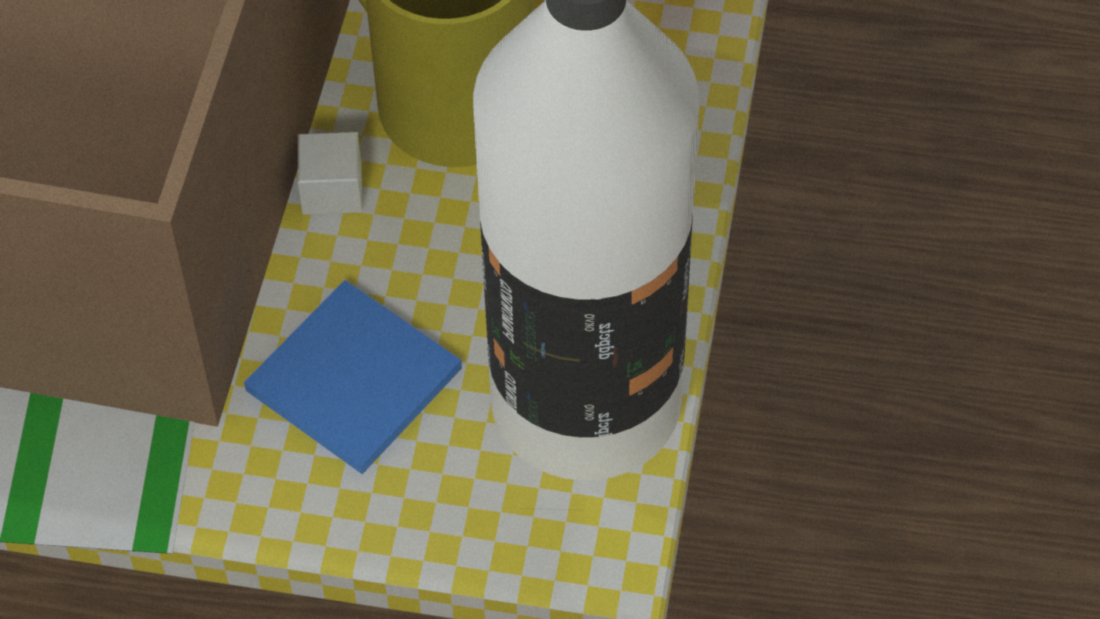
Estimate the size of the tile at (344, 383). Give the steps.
Actual size ≈ 7.2 cm
Edges: (301, 429), (403, 321)
Size in the image = √((403 − 301)² + (429 − 321)²) = 149 px
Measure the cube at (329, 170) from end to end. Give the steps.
Actual size ≈ 3.8 cm
Edges: (328, 132), (331, 213)
Size in the image = √((331 − 328)² + (213 − 132)²) = 81 px
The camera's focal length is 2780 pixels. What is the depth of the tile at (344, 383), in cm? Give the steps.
Distance from the camera = focal length × actual size / size in the image = 2780 × 7.2 / 149 = 134.3 cm
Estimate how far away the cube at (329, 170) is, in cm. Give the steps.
Distance from the camera = focal length × actual size / size in the image = 2780 × 3.8 / 81 = 130.4 cm
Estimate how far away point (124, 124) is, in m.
1.359
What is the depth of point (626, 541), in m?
1.240
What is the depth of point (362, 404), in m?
1.269
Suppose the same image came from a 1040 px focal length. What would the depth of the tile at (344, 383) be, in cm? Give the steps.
Distance from the camera = focal length × actual size / size in the image = 1040 × 7.2 / 149 = 50.3 cm
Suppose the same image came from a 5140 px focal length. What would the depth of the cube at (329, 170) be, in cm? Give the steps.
Distance from the camera = focal length × actual size / size in the image = 5140 × 3.8 / 81 = 241.1 cm
